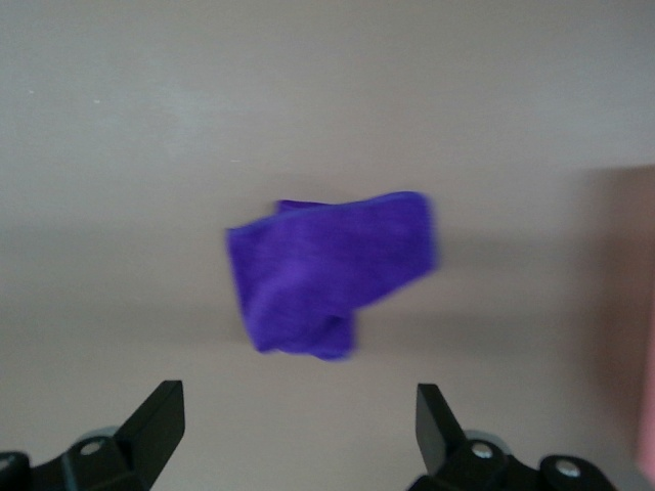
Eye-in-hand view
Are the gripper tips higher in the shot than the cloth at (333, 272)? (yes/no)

No

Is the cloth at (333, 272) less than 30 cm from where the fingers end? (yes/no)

Yes

